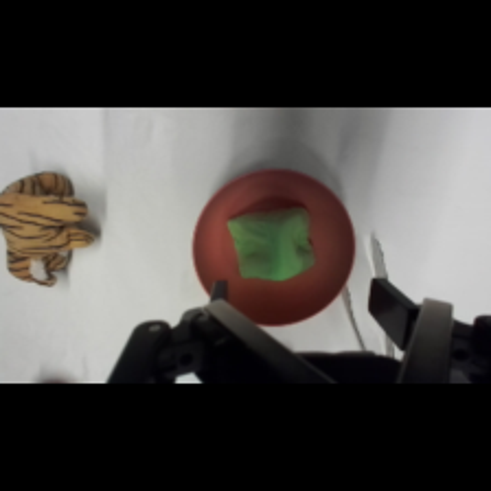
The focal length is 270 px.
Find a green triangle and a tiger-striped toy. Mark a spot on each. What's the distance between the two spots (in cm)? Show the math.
Green triangle: at (270, 246), depth ≈ 30.6 cm
Tiger-striped toy: at (44, 226), depth ≈ 28.2 cm
Gap in the image plane ≈ 24.3 cm
Depth gap = 30.6 - 28.2 = 2.4 cm
Straight-line distance = sqrt(gap in the image plane^2 + depth gap^2) = sqrt(24.3^2 + 2.4^2) = 24.4 cm
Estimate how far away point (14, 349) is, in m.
0.389
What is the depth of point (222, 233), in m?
0.335
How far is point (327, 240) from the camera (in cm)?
32.5
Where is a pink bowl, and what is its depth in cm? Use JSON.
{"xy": [224, 213], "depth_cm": 32.2}
